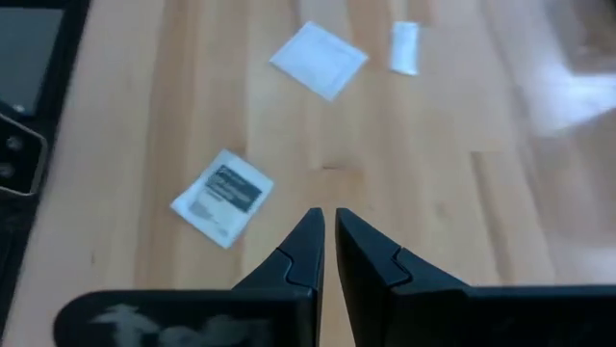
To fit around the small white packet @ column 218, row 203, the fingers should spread forty-six millimetres.
